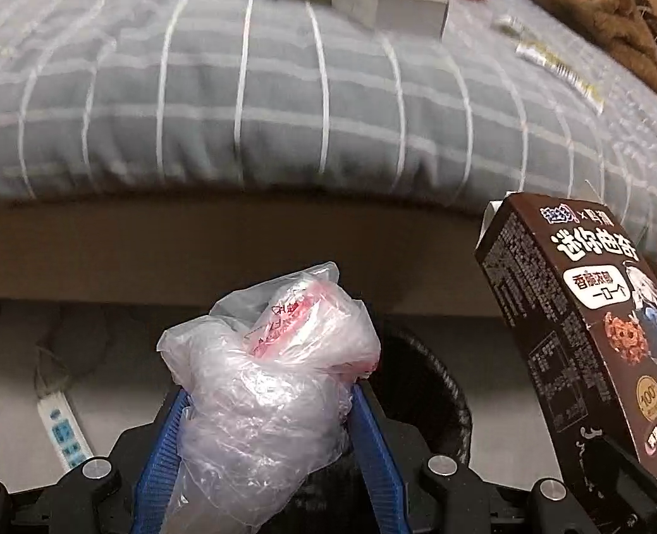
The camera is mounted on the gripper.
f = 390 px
Query: please estimate depth for the point at (524, 233)
(in metres) Round it. Answer in a sentence.
Result: I'd say 0.16 m.
Query: Depth to the point at (305, 278), please. (in metres) Round it. Answer in a sentence.
Result: That's 0.11 m.
Query: What is the distance between the camera and the point at (394, 480)? (in metres) Round it. Tell me briefly.
Result: 0.07 m, roughly.
Query: Looking at this photo, what's the depth of the point at (315, 398)? (in metres) Round it. Tell me briefly.
Result: Around 0.09 m.
Query: Need depth of the point at (479, 50) from the camera. (in metres) Round it. Tell me briefly.
Result: Roughly 0.29 m.
